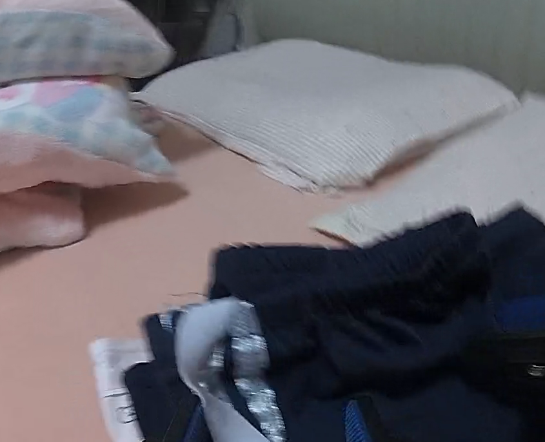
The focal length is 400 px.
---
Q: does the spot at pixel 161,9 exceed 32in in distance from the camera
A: yes
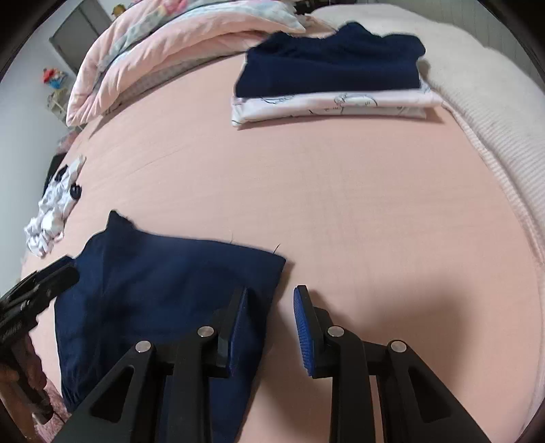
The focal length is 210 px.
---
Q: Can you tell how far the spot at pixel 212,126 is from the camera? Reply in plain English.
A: I'd say 9.6in.
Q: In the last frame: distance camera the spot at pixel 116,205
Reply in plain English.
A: It's about 9.6in away.
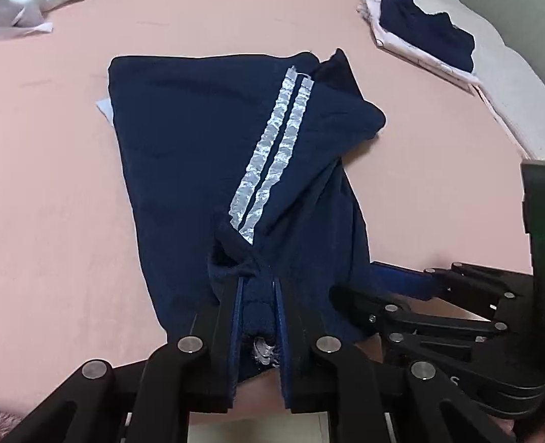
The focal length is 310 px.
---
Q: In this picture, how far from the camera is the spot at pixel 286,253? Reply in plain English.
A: 7.1in or so.
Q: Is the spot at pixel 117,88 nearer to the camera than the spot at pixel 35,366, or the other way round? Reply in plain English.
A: The spot at pixel 35,366, I think.
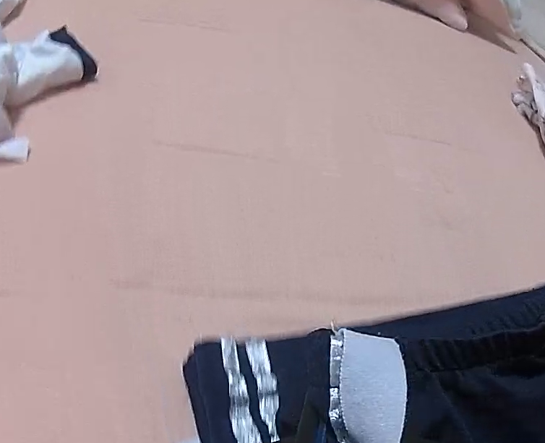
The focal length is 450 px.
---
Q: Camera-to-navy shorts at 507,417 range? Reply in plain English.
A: About 4.7in from the camera.
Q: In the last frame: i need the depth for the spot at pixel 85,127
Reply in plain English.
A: The spot at pixel 85,127 sits about 10.9in away.
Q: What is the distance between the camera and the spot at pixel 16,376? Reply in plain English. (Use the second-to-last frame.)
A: The depth is 4.4in.
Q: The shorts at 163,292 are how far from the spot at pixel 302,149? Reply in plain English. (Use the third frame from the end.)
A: 6.9in or so.
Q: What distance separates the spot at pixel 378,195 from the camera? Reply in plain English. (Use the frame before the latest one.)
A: Maybe 9.8in.
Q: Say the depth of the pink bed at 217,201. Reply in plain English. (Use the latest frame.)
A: The depth is 10.0in.
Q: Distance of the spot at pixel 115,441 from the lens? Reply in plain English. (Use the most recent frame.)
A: It's about 6.0in away.
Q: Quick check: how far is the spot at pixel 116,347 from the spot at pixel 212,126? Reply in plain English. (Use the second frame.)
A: They're about 11.0in apart.
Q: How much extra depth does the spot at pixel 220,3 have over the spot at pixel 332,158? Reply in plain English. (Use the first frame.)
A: Roughly 46.0in farther from the camera.
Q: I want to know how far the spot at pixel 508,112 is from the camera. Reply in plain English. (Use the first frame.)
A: 16.6in.
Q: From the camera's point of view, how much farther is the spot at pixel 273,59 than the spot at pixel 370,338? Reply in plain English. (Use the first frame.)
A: Roughly 24.2in farther from the camera.
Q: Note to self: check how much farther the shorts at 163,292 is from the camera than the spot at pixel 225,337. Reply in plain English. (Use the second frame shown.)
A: by 3.0in
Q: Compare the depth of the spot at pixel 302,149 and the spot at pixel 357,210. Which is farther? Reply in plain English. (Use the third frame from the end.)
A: It's the spot at pixel 302,149.
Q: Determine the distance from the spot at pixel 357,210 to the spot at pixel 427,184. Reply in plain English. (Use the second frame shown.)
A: Somewhere around 2.8in.
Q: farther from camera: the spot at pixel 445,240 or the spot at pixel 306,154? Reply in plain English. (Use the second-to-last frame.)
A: The spot at pixel 445,240 is farther.
